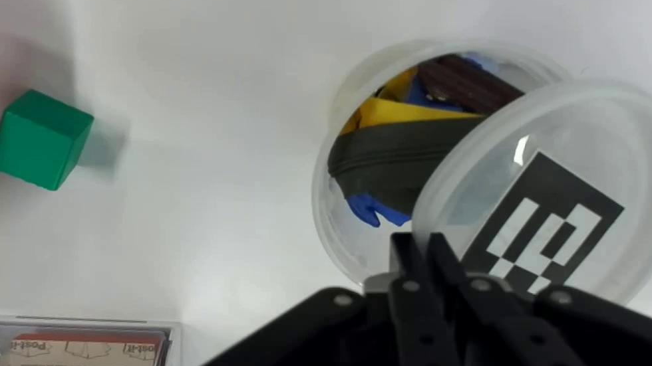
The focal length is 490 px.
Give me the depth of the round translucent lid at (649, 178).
182 mm

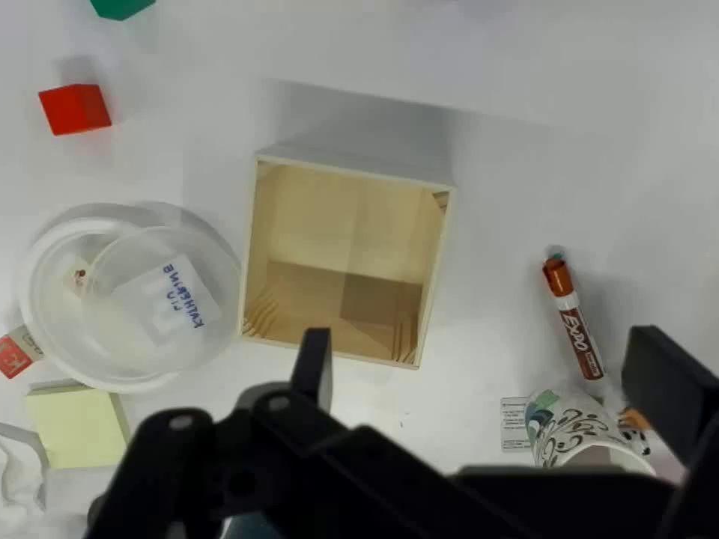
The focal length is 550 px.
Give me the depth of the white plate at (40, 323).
459 mm

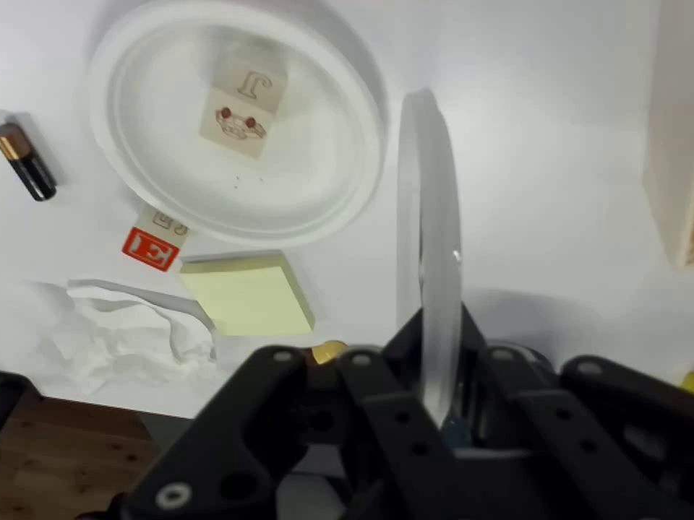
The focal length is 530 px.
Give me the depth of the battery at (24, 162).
302 mm

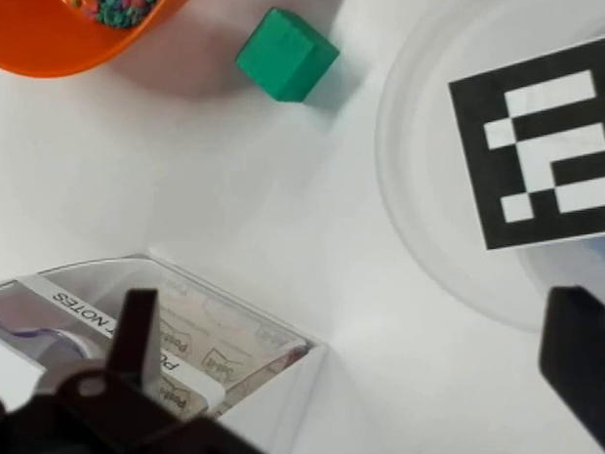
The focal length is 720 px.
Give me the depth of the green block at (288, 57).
314 mm

